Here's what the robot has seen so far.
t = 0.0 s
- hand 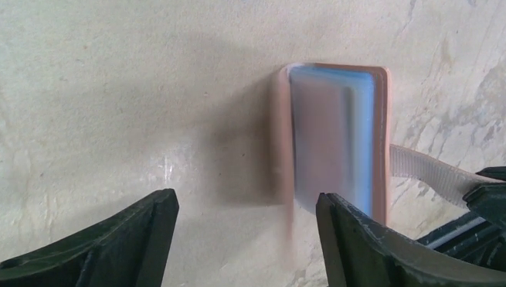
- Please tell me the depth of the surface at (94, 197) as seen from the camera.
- 17.9 centimeters
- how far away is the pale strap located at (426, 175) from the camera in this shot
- 15.8 centimeters
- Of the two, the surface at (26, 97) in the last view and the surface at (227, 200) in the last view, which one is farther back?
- the surface at (227, 200) in the last view
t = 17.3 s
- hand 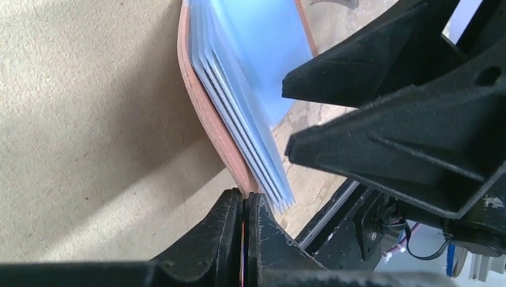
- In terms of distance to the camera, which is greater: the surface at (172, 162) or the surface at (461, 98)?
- the surface at (172, 162)
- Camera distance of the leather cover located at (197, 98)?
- 11.3 centimeters
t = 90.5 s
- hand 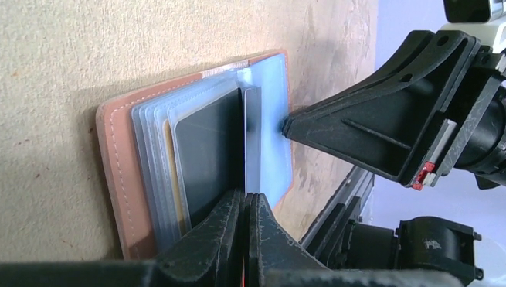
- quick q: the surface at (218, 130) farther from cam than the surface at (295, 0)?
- nope
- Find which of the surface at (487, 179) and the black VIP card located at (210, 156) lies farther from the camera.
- the surface at (487, 179)
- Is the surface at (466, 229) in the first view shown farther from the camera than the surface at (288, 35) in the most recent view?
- yep
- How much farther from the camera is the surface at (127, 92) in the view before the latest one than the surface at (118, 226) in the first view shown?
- 5.4 centimeters
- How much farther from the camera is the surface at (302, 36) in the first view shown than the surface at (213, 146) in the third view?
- 8.3 centimeters
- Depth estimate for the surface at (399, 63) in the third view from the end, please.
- 27.1 centimeters
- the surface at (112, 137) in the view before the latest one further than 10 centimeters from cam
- yep
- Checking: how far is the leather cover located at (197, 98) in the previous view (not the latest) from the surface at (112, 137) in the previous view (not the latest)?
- 6.0 centimeters
